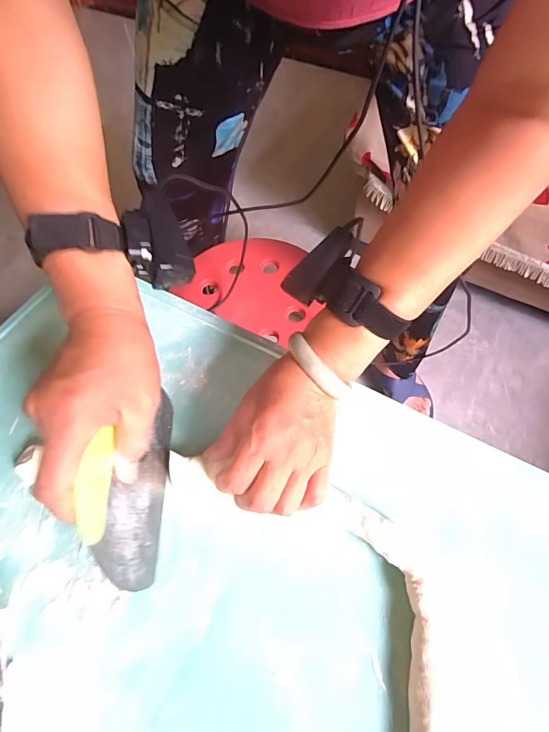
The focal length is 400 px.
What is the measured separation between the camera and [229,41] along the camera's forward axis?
17.83 inches

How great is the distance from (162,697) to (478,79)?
0.46 meters

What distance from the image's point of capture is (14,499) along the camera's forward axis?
1.212 ft

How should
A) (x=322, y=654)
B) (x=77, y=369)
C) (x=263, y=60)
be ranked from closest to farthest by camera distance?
(x=77, y=369) → (x=322, y=654) → (x=263, y=60)

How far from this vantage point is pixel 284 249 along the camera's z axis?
78.3 cm

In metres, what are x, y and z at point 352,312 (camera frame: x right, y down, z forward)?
(0.058, -0.041, 0.292)

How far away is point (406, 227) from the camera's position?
0.27 meters

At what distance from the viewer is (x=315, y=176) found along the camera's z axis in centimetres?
149.7

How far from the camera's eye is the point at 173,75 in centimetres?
48.4

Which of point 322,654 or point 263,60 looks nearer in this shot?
point 322,654

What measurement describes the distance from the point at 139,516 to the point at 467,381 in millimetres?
863

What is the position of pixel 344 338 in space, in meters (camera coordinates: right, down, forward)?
(0.054, -0.022, 0.303)

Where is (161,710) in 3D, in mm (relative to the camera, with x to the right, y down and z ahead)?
(-78, 236, 294)

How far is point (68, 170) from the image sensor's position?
10.18 inches

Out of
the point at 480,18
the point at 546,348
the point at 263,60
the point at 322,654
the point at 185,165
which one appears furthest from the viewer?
the point at 546,348

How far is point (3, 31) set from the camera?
23.2 cm

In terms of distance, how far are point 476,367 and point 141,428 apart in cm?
90.9

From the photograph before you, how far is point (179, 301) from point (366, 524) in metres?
0.29

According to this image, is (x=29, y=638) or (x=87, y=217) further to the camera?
(x=29, y=638)

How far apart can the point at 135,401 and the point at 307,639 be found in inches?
8.48

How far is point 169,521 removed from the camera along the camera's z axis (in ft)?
1.13

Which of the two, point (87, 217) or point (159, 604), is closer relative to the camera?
point (87, 217)

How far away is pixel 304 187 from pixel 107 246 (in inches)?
54.83
